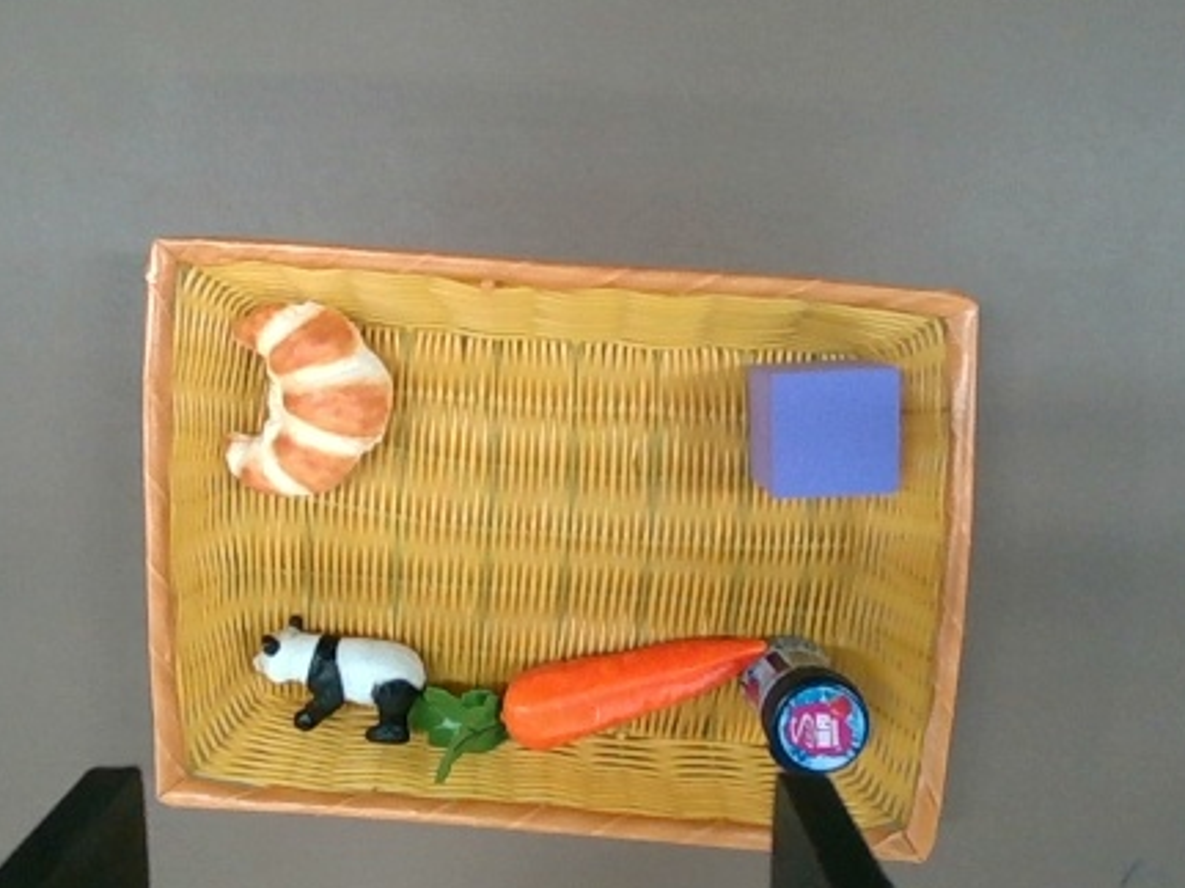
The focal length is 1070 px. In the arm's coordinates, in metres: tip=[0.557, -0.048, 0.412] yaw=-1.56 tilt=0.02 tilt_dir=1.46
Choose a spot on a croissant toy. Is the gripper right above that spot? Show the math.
Croissant toy: at (331, 391)
Going straight down, the gripper lands at: (523, 482)
Offset right in the image ≈ -0.091 m
Offset up in the image ≈ 0.053 m
Image right, in the arm's axes = (cos(yaw), sin(yaw)) = (cos(-1.56), sin(-1.56)) = (0.011, -1.000)
Image up, in the arm's axes = (-sin(yaw), cos(yaw)) = (1.000, 0.011)
Move = offset right * image right + offset up * image up = -0.091 * (0.011, -1.000) + 0.053 * (1.000, 0.011) = (0.052, 0.092) m
New position = tip + move = (0.557, -0.048) + (0.052, 0.092) = (0.609, 0.044) m
Distance to move = sqrt(0.052^2 + 0.092^2) = 0.106 m
Lined up (within 0.02 m)? 0.106 >= 0.02, so no
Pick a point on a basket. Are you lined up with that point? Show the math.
Basket: at (556, 501)
Going straight down, the gripper lands at: (523, 482)
Offset right in the image ≈ 0.018 m
Offset up in the image ≈ -0.011 m
Image right, in the arm's axes = (cos(yaw), sin(yaw)) = (cos(-1.56), sin(-1.56)) = (0.011, -1.000)
Image up, in the arm's axes = (-sin(yaw), cos(yaw)) = (1.000, 0.011)
Move = offset right * image right + offset up * image up = 0.018 * (0.011, -1.000) + (-0.011) * (1.000, 0.011) = (-0.011, -0.018) m
New position = tip + move = (0.557, -0.048) + (-0.011, -0.018) = (0.546, -0.066) m
Distance to move = sqrt((-0.011)^2 + (-0.018)^2) = 0.021 m
Lined up (within 0.02 m)? 0.021 >= 0.02, so no
